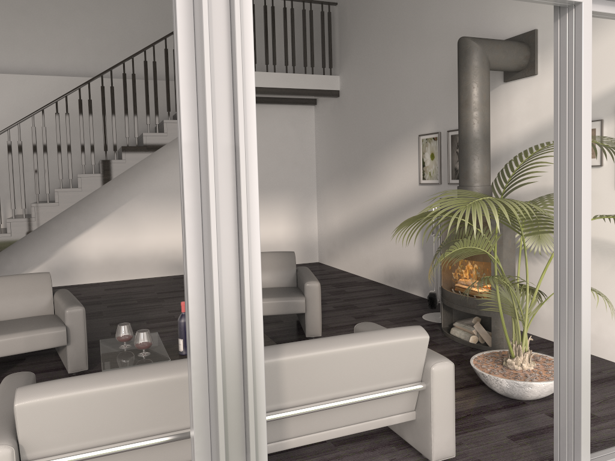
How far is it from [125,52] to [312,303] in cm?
614

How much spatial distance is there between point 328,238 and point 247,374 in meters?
7.11

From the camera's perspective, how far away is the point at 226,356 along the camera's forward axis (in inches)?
67.5

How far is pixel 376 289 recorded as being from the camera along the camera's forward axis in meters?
6.89

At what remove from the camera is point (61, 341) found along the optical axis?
3.93m

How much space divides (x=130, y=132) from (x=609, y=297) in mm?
6556

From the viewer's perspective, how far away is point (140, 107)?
799 centimetres

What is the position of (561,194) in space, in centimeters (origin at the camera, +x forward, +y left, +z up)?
(238, -114, 7)

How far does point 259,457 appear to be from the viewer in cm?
178

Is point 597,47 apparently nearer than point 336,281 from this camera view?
Yes

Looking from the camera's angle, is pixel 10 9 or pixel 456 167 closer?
pixel 456 167

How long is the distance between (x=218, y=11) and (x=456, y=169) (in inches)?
173

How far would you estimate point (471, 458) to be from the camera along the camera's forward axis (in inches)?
107

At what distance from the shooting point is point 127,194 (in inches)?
314

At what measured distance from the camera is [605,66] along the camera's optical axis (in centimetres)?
398

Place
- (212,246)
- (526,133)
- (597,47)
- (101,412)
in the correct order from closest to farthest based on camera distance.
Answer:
1. (212,246)
2. (101,412)
3. (597,47)
4. (526,133)

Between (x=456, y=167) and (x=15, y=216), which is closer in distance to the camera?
(x=456, y=167)

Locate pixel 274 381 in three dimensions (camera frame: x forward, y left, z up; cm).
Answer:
(233, 14, -75)

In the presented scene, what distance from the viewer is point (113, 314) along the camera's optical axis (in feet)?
19.4

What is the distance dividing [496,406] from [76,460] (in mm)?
2452

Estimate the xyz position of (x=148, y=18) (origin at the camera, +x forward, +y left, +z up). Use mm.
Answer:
(8924, 2674, 3205)

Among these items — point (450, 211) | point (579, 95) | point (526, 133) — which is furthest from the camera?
point (526, 133)

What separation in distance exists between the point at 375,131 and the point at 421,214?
371cm
